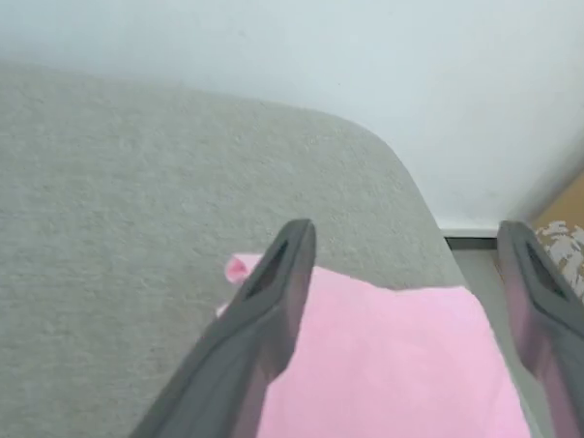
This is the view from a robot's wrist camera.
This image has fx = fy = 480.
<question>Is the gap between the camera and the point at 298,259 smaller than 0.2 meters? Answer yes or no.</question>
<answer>Yes.</answer>
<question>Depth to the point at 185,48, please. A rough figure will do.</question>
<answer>About 0.49 meters.</answer>
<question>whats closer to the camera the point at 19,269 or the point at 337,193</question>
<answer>The point at 19,269.</answer>
